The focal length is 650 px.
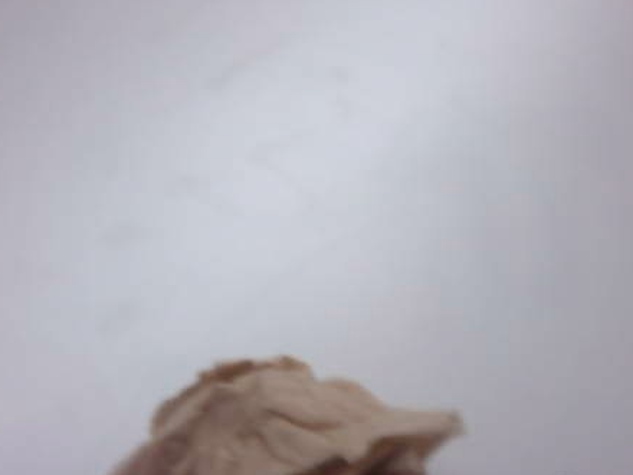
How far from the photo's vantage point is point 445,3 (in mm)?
272

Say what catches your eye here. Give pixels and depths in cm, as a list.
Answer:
- wad (291,459): 12.2 cm

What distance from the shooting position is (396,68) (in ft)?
0.806

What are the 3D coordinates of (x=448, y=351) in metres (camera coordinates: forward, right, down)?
(0.183, 0.037, 0.033)

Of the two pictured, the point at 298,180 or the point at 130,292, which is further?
the point at 298,180

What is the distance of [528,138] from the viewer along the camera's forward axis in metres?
0.236

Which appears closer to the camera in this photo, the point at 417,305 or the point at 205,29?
the point at 417,305

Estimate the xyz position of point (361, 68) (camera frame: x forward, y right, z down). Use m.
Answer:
(0.243, 0.017, -0.063)

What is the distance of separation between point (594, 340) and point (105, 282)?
14.2 centimetres

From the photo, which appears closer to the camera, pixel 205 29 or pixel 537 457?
pixel 537 457

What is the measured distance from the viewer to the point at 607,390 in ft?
0.601

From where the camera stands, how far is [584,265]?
0.208 meters

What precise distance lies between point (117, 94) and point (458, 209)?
4.59 inches

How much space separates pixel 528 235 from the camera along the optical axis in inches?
8.31

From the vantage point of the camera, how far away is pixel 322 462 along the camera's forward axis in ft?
0.395

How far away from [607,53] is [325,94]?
5.06 inches

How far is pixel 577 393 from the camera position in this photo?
181 mm

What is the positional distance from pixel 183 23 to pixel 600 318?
175 mm
